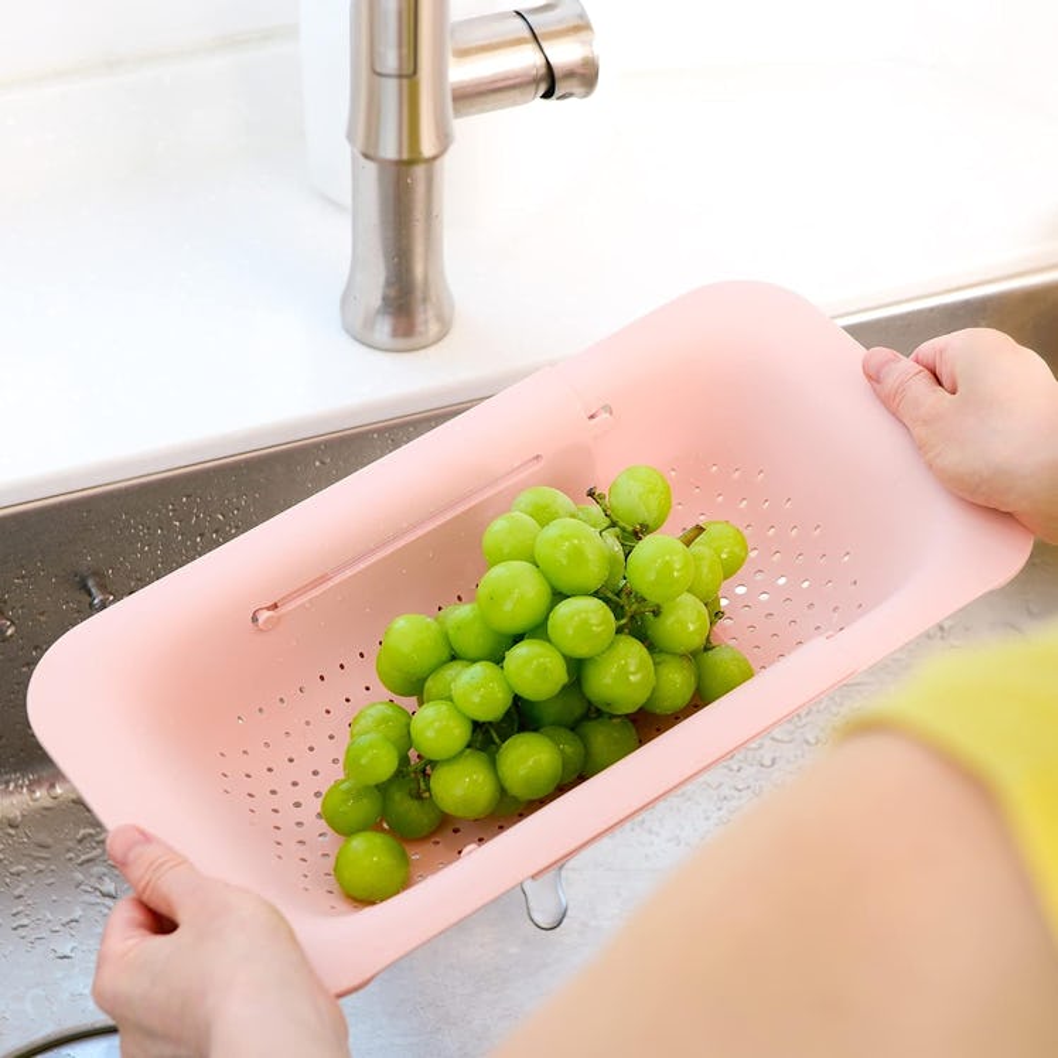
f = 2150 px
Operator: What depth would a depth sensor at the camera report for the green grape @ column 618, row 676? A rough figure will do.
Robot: 29 in
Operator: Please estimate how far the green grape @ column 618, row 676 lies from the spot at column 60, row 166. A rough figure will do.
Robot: 17 in
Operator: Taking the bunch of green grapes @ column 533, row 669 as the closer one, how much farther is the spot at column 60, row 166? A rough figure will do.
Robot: 11 in
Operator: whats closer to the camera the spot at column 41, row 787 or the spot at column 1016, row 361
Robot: the spot at column 1016, row 361
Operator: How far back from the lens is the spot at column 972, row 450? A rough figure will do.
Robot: 30 in
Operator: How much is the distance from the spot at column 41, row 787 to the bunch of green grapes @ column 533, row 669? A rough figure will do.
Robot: 13 in
